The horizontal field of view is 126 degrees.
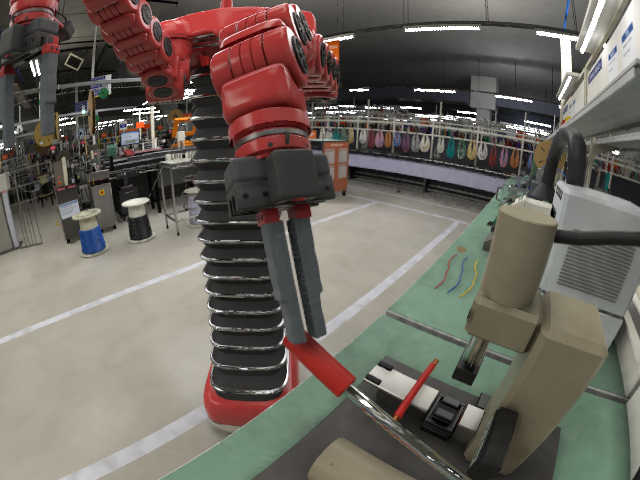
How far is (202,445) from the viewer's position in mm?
1032

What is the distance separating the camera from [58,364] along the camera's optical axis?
1250mm

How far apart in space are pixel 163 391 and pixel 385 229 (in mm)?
3215

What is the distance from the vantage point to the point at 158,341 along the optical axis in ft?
5.450

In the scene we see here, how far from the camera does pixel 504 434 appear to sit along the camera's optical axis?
0.687 feet

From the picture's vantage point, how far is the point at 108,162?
3.559 metres

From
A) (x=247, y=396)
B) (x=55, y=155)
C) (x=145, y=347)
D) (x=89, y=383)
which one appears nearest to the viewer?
(x=247, y=396)

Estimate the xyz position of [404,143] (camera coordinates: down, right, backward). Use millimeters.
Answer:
(-2015, 1764, -5671)

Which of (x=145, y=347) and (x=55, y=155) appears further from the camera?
(x=55, y=155)

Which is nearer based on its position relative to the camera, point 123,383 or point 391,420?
point 391,420

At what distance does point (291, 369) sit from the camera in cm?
127.1

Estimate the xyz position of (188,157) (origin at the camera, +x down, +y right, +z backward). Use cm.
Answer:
(-105.8, -168.7, -336.8)

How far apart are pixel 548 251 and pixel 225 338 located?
1191 millimetres

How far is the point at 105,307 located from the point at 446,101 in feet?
44.087

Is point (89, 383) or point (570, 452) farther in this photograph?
point (89, 383)

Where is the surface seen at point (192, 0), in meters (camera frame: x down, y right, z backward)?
(-4.790, -2.550, -4.020)

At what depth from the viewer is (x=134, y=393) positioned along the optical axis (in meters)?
1.232

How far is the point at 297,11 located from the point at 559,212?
0.673m

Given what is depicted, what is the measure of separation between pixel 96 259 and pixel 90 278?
0.501m

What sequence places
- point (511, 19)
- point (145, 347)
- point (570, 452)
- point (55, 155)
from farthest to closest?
point (511, 19), point (55, 155), point (145, 347), point (570, 452)

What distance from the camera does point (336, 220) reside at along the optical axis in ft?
13.485

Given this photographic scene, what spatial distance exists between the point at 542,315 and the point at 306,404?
1.245ft

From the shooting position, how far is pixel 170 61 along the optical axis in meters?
0.499
